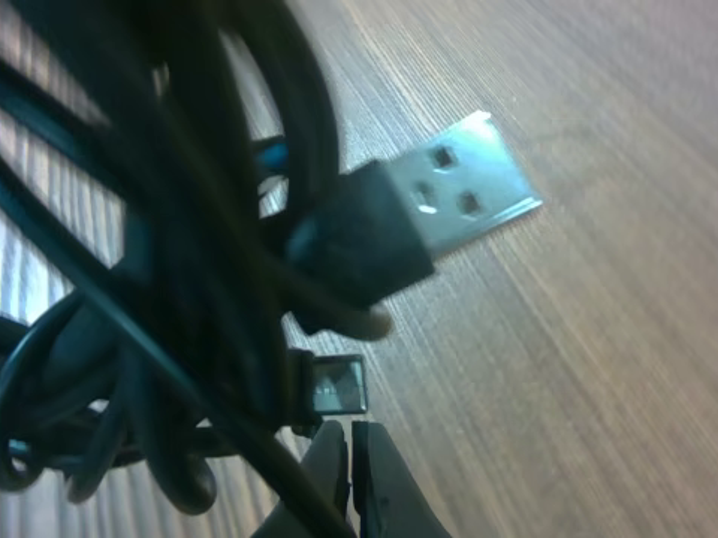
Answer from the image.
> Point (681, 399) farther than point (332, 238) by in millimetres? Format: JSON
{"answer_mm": 128}
